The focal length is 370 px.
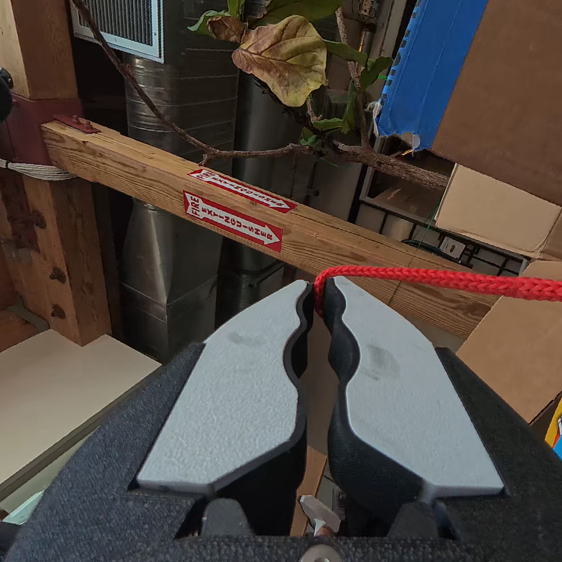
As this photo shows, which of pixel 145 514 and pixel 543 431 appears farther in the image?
pixel 543 431

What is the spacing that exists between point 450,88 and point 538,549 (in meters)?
0.18

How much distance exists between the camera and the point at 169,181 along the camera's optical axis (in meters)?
1.58

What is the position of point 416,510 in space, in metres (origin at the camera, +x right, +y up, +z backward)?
(0.022, -0.037, -0.055)

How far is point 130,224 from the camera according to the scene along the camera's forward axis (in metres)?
2.39

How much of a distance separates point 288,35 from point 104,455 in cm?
116.6

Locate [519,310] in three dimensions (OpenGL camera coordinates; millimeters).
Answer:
(291, -36, -422)

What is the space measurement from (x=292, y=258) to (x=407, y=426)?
1.36m

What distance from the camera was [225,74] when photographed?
2.20 m

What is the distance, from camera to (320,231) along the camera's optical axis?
133.0cm

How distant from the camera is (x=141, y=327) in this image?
2765 mm

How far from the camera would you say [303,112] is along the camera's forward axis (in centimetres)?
122.3

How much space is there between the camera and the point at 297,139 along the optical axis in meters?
3.05

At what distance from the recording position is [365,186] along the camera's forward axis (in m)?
4.89

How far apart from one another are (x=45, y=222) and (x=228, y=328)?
2.36 meters

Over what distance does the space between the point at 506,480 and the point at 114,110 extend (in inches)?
97.86

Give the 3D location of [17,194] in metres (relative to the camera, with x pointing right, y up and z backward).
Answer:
(-1.331, 0.431, -2.127)

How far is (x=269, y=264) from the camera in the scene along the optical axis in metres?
3.58

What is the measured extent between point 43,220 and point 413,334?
240.0cm
